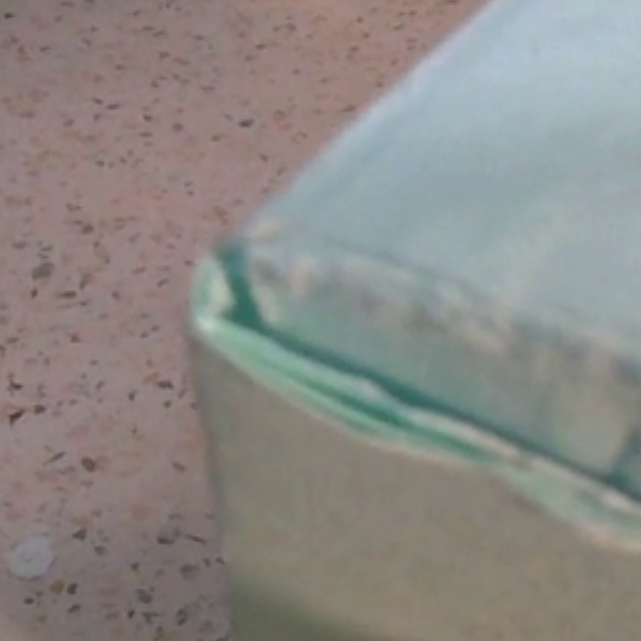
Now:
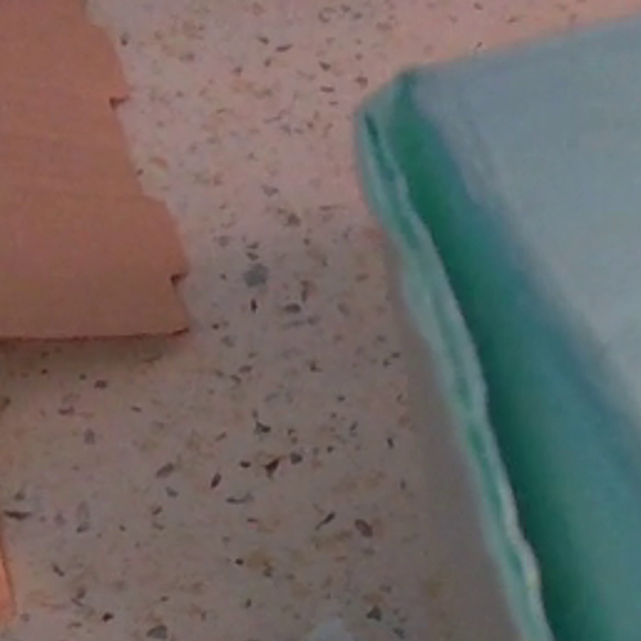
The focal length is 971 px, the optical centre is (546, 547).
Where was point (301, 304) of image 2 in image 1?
[78, 291]
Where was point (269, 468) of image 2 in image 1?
[12, 417]
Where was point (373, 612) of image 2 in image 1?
[79, 533]
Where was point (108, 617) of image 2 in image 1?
out of view
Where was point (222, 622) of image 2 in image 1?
out of view
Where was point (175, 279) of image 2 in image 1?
out of view
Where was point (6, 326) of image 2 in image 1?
out of view
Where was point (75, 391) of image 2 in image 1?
out of view
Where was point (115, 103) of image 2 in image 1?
out of view
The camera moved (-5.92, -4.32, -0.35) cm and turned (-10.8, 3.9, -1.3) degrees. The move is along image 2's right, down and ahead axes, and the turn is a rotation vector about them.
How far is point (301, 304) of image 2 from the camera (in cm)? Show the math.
In image 1: (78, 291)
Lens distortion: small
Without the rotation = (78, 291) rotated by (10.8, -3.9, 1.3) degrees = (-37, 55)
Disparity in x = -37 - 301 = -338 px
Pixels from centre = -37 - 546 = -583 px
Depth = (focal length * move right - pixels from centre * move ahead) / disparity = (971 * (-5.92) - (-583) * (-0.35)) / (-338) = (-5748.32 - 204.05) / (-338) = -5952.37 / (-338) = 17.6 cm
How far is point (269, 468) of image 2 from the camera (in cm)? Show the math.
In image 1: (12, 417)
Lens distortion: small
Without the rotation = (12, 417) rotated by (10.8, -3.9, 1.3) degrees = (-100, 199)
Disparity in x = -100 - 269 = -369 px
Pixels from centre = -100 - 546 = -646 px
Depth = (focal length * move right - pixels from centre * move ahead) / disparity = (971 * (-5.92) - (-646) * (-0.35)) / (-369) = (-5748.32 - 226.1) / (-369) = -5974.42 / (-369) = 16.2 cm
